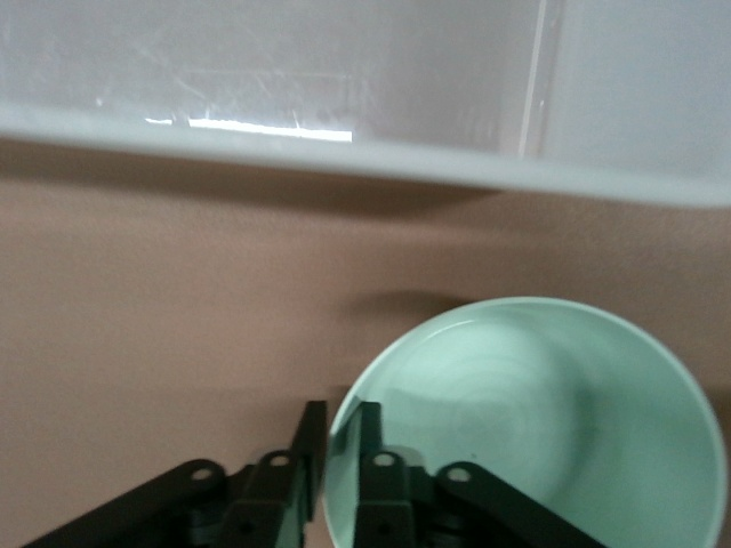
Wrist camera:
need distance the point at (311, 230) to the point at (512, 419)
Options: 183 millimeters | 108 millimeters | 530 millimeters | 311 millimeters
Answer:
108 millimeters
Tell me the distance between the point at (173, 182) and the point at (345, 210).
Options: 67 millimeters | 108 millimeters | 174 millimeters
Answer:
67 millimeters
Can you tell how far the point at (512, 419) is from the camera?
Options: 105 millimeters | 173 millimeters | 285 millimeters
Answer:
173 millimeters
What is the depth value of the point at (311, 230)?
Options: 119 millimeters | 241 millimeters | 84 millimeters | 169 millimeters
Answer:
169 millimeters
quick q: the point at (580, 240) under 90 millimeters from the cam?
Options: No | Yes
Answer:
No
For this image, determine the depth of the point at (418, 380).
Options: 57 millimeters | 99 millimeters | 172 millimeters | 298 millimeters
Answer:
172 millimeters
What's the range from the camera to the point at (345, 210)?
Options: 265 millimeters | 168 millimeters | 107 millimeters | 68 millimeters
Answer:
168 millimeters
